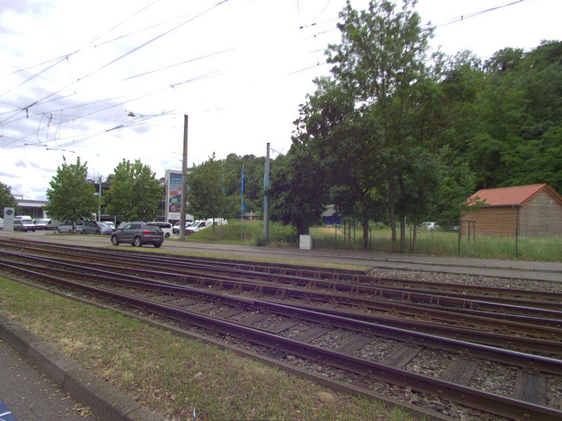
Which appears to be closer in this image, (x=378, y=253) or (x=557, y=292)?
(x=557, y=292)

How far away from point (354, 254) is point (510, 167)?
137ft

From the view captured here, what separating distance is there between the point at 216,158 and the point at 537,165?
39635mm

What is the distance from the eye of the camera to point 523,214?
30.4 meters

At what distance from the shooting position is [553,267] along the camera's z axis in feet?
51.8

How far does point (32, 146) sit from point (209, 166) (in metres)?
14.0

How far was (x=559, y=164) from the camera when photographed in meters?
44.9

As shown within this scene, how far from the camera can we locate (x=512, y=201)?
31.0 metres

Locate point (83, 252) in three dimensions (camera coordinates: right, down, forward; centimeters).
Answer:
(-1018, 210, 1734)

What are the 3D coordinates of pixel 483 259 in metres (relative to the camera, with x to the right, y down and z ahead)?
(10.40, 2.45, 19.00)

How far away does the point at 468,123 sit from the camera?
68.8 ft

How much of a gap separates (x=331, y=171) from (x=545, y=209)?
23.0 metres

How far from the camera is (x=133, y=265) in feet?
39.3

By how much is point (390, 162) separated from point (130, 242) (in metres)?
17.3

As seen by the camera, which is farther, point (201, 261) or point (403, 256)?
point (403, 256)

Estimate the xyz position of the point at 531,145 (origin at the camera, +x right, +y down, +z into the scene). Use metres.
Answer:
(34.48, -8.77, 51.41)

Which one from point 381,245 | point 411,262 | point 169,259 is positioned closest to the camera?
point 169,259

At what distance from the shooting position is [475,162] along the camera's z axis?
50457 mm

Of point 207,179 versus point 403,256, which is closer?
point 403,256

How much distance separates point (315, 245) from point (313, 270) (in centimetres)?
1358

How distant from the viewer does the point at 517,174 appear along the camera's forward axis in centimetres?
4972

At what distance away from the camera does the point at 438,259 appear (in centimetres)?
1874

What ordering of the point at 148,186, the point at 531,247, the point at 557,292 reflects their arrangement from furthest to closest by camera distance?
the point at 148,186 > the point at 531,247 > the point at 557,292
